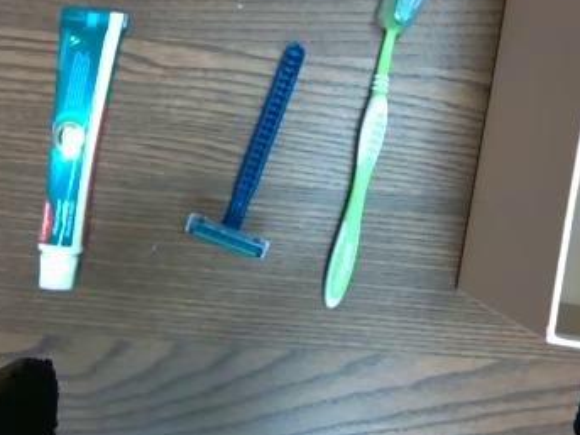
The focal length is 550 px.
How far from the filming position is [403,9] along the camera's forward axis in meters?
0.280

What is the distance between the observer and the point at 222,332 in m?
0.305

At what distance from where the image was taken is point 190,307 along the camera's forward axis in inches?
11.92

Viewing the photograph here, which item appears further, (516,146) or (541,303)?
(516,146)

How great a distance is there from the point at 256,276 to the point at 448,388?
12.8 centimetres

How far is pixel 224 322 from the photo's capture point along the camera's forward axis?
304 millimetres

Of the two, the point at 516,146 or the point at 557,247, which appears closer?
the point at 557,247

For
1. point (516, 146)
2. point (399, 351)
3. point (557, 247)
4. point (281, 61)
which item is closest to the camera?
point (557, 247)

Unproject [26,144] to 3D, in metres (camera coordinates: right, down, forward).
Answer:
(-0.138, -0.038, 0.292)

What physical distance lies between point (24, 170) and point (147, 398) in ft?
0.455

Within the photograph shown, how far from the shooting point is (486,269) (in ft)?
0.891

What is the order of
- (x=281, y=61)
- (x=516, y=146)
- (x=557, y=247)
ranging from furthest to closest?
1. (x=281, y=61)
2. (x=516, y=146)
3. (x=557, y=247)

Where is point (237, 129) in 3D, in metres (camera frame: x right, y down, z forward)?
(-0.028, -0.048, 0.298)

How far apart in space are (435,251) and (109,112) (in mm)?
194

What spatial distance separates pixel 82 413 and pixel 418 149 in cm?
23.3

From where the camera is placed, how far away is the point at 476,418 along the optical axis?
0.316 meters

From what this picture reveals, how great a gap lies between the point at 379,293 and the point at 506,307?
0.080 meters

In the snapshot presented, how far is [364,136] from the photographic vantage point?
29.6 cm

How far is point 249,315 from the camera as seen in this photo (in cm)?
30.5

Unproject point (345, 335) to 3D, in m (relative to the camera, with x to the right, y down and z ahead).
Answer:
(0.032, 0.066, 0.309)

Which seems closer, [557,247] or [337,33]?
[557,247]

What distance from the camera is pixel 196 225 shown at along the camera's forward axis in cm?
28.2

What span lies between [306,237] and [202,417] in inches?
4.49
